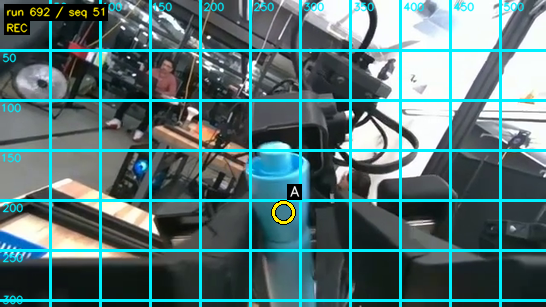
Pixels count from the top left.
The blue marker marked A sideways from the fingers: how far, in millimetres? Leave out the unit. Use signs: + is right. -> -7
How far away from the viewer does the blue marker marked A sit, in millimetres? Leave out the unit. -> 81
